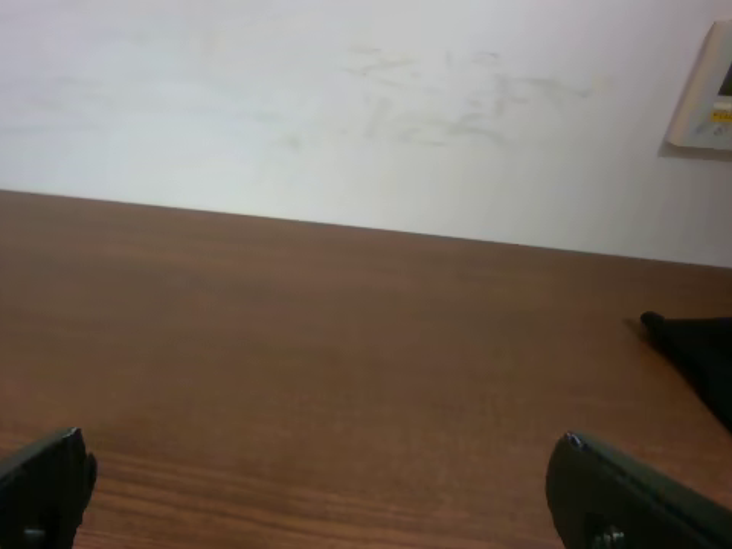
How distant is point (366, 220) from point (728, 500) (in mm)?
428

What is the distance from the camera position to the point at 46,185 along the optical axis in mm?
602

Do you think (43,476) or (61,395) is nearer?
(43,476)

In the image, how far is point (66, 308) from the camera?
405 mm

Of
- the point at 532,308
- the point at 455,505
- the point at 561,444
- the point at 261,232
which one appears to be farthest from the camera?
the point at 261,232

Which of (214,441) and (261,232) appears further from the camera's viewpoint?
(261,232)

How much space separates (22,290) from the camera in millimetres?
419

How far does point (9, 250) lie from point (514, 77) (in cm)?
56.6

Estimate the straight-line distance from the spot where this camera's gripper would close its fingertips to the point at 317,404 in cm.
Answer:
26.2

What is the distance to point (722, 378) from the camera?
41.6 cm

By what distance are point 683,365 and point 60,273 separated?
0.569 m

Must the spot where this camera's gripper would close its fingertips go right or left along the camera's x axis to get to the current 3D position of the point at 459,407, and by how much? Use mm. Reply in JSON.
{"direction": "right", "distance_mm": 76}

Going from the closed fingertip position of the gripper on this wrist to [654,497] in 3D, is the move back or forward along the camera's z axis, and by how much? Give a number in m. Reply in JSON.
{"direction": "back", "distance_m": 0.023}

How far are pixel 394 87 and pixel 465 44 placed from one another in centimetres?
8.5

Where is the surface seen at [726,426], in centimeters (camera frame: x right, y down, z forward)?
(26.5, 11.2, 39.0)

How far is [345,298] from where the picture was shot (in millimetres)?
478

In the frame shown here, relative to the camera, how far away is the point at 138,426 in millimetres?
307

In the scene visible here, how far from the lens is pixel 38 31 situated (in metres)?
0.520

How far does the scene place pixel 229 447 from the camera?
305mm

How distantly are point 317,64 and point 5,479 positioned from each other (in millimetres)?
543

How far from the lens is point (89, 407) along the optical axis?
12.41 inches

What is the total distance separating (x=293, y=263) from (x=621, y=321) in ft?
1.089

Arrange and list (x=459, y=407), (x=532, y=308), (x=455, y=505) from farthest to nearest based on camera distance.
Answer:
(x=532, y=308)
(x=459, y=407)
(x=455, y=505)

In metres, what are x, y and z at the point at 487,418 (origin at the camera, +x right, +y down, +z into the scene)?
(0.085, 0.102, 0.361)

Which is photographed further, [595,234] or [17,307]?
[595,234]

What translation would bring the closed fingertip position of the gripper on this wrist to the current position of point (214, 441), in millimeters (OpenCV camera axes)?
(-87, 72, 212)

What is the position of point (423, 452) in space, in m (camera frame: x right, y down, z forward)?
(0.036, 0.115, 0.325)
